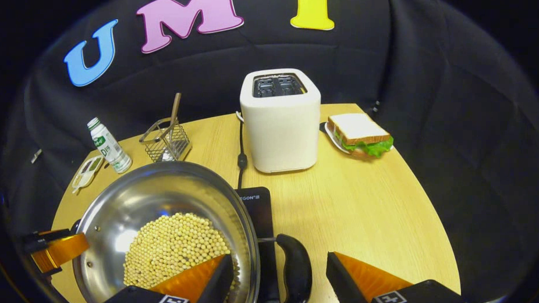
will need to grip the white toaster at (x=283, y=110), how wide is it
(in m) roughly 0.114 m
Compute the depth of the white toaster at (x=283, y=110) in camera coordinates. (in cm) Roughly 24.6 cm.
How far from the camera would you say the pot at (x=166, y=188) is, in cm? It's roughly 23.2 cm from the lens.
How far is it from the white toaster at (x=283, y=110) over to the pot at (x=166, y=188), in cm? Close to 20.8 cm.
